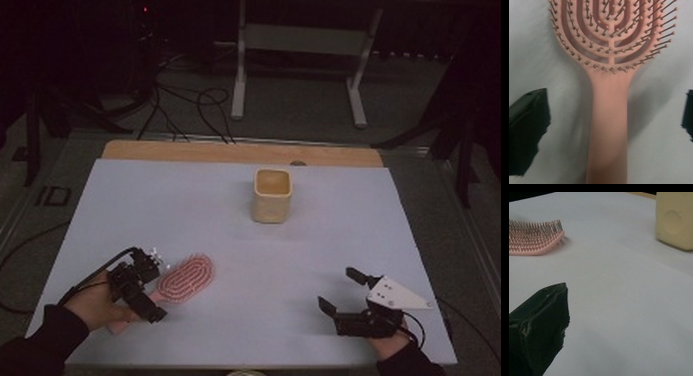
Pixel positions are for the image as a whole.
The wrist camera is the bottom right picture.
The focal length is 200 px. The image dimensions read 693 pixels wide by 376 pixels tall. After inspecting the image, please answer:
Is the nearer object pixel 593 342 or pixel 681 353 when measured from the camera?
pixel 681 353

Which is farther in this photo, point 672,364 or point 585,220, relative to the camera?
point 585,220

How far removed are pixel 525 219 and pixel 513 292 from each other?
248 mm

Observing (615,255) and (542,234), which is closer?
(615,255)

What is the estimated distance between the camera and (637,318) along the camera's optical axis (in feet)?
0.636

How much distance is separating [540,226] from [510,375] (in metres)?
0.307

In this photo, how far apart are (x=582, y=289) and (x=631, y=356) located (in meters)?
0.106

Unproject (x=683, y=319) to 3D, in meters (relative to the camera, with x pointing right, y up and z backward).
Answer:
(0.082, -0.036, -0.184)

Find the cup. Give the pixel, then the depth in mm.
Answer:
(689, 209), 239 mm

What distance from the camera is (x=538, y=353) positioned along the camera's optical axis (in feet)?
0.228

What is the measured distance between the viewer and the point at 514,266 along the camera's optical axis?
0.295 m

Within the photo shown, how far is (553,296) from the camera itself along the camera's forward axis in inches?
3.18

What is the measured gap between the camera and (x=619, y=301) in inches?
8.51

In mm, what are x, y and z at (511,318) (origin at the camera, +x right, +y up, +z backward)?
(-28, -11, -67)

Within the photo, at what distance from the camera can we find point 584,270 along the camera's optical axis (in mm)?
271

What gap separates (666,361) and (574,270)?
170 millimetres

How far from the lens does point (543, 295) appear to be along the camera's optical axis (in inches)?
3.15

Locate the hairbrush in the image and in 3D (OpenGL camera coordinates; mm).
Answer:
(525, 238), at (-118, 73, -331)

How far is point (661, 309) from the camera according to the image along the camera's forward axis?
0.199m
